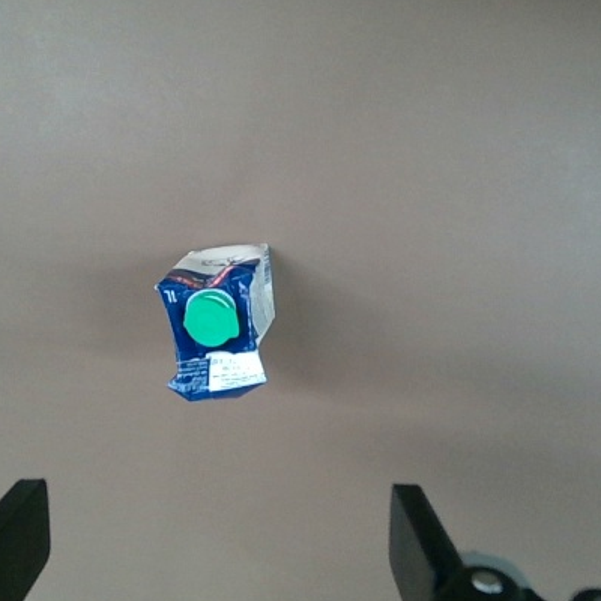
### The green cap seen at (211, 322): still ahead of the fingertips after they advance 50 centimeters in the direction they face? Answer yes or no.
no

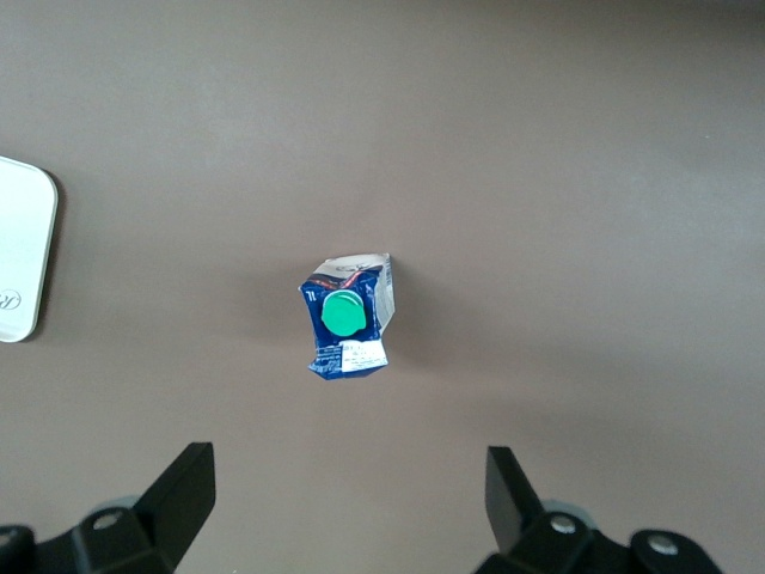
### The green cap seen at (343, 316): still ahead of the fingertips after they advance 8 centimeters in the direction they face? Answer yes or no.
yes

